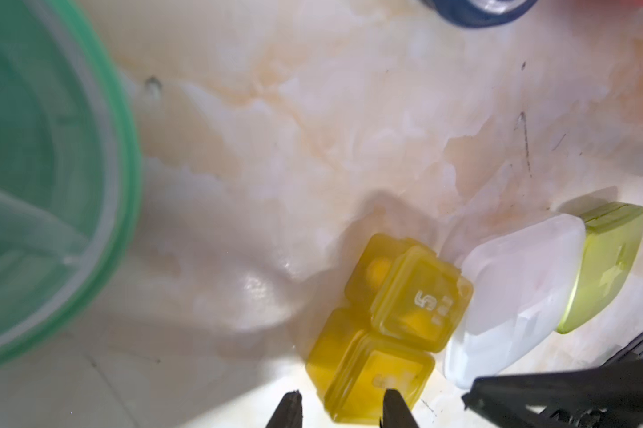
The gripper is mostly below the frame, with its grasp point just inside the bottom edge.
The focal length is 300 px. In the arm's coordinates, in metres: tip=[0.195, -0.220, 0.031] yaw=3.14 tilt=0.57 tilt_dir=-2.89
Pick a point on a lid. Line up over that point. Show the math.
Lid: pixel (615, 223)
Going straight down, the gripper lands at: (336, 414)
Gap right in the image ≈ 0.204 m
Gap up in the image ≈ 0.029 m
Image right, in the arm's axes = (cos(yaw), sin(yaw)) = (cos(3.14), sin(3.14)) = (-1.000, 0.002)
Image up, in the arm's axes = (-sin(yaw), cos(yaw)) = (-0.002, -1.000)
Move = gap right × image right + gap up × image up = 0.204 × (-1.000, 0.002) + 0.029 × (-0.002, -1.000) = (-0.204, -0.029) m
Target = tip + move = (0.195, -0.220) + (-0.204, -0.029) = (-0.009, -0.249) m
Distance to move = √((-0.204)² + (-0.029)²) = 0.206 m
Lined up already (within 0.02 m)? 0.206 ≥ 0.02, so no
